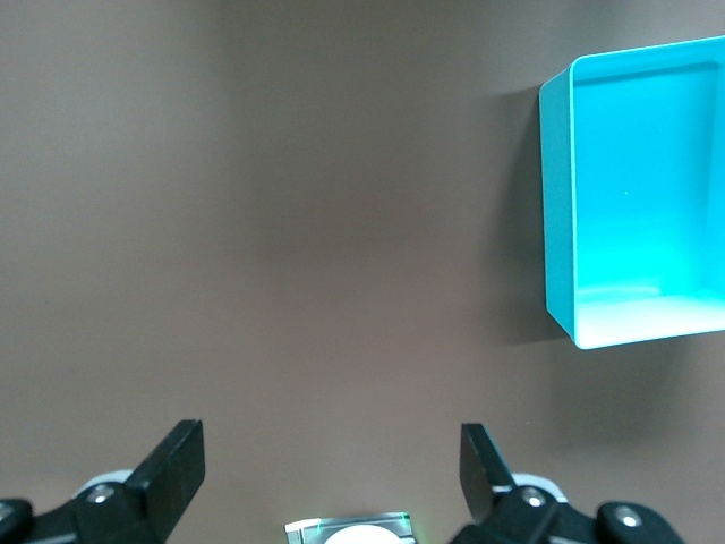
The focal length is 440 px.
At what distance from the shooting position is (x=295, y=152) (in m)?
0.547

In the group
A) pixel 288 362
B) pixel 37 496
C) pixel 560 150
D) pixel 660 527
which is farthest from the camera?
pixel 37 496

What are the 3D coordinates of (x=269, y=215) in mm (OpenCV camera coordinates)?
(-124, -75, 565)

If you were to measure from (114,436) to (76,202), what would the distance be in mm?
341

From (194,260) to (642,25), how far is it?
62.9 centimetres

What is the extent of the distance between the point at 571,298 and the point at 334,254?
296mm

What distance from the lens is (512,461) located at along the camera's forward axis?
2.201ft

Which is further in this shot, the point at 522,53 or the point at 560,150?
the point at 522,53

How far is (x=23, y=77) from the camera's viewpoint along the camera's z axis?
51.6 centimetres

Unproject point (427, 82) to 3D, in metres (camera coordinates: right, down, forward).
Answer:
(0.076, -0.233, 0.532)

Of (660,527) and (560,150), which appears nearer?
(660,527)

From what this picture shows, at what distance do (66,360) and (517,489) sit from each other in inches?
26.65

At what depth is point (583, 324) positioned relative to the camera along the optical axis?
0.561m

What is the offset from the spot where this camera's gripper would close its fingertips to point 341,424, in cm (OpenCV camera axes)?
(-2.4, 16.2, 48.1)

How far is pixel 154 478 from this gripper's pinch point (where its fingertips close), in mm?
67

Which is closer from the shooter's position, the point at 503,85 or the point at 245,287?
the point at 503,85

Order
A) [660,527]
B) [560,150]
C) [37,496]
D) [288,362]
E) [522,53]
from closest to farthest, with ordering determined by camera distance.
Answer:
[660,527], [560,150], [522,53], [288,362], [37,496]

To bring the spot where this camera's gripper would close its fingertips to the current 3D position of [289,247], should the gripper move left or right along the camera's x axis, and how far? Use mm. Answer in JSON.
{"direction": "left", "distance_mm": 89}

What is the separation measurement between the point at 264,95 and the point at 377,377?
1.323ft

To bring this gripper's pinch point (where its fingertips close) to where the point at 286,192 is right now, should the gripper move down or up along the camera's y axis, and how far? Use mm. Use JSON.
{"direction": "up", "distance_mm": 164}

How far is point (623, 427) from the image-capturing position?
0.663 m

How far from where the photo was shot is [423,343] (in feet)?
2.025

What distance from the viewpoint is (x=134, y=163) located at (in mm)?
544

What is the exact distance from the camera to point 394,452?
66.0 cm

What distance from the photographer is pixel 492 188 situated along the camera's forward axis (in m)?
0.567

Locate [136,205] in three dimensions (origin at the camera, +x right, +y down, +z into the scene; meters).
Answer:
(-0.292, -0.087, 0.556)

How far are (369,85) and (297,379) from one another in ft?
1.322
